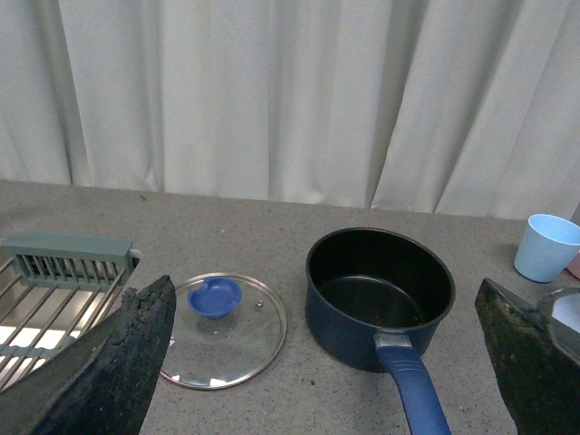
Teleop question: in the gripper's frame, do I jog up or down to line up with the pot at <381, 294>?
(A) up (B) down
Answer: B
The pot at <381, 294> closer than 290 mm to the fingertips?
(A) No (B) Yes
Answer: A
